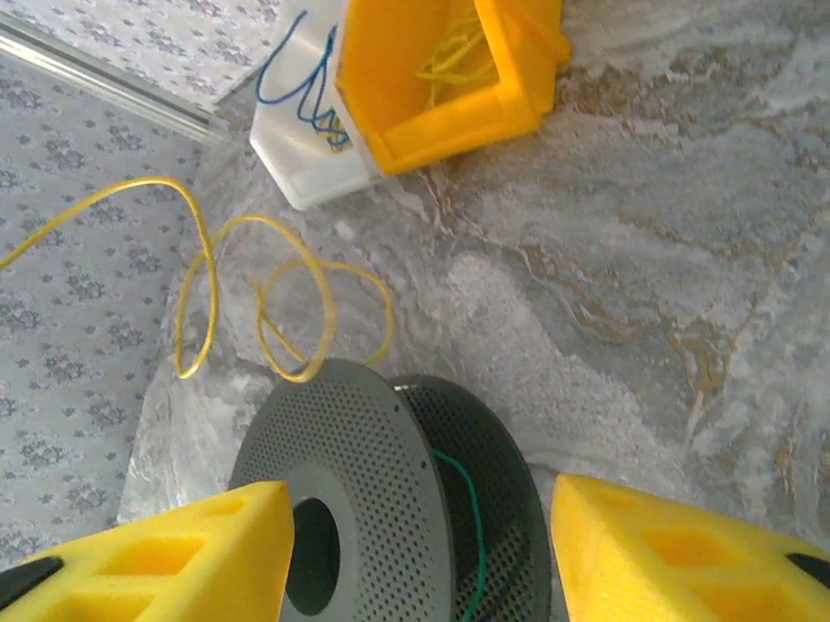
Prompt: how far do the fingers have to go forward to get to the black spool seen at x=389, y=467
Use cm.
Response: I'd say 10.2 centimeters.

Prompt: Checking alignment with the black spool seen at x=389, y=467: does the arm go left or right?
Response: Left!

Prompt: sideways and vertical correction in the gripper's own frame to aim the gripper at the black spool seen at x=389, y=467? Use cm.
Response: Shift 1.2 centimeters left and 8.4 centimeters down.

